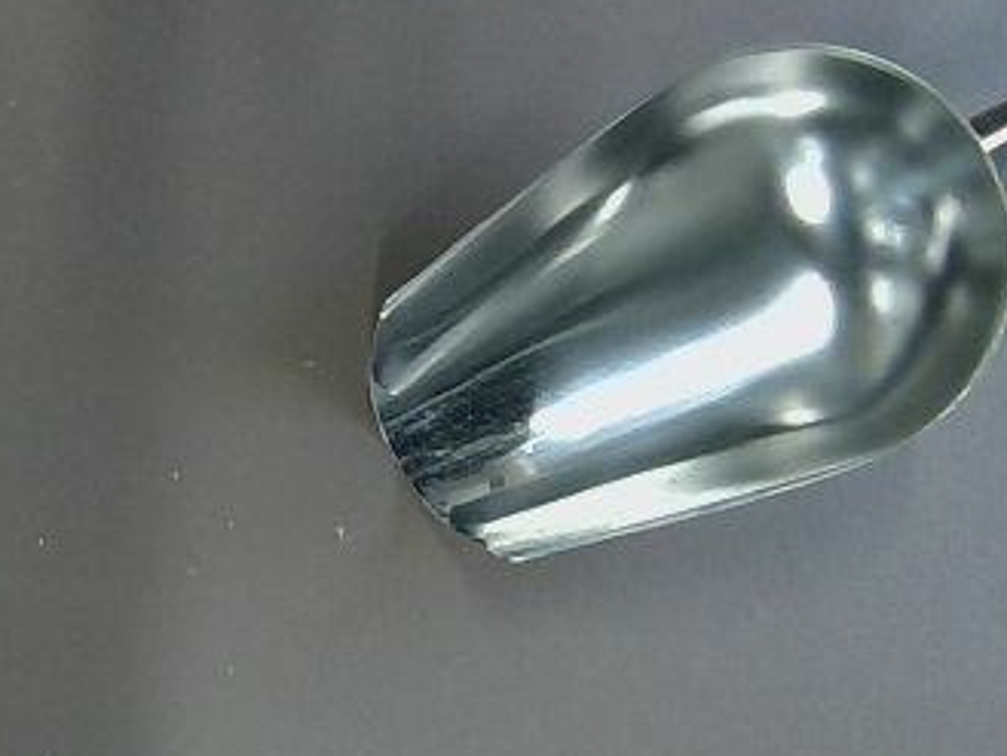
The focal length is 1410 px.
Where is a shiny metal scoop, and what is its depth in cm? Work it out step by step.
Location: (708, 301)
Edges: (791, 51), (902, 440)
Size in the image = √((902 - 791)² + (440 - 51)²) = 405 px
Real size ≈ 9.3 cm
Depth = focal length · real size / size in the image = 1410 · 9.3 / 405 = 32.4 cm
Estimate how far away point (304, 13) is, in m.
0.36
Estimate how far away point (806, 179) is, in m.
0.33
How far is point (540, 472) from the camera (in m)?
0.34
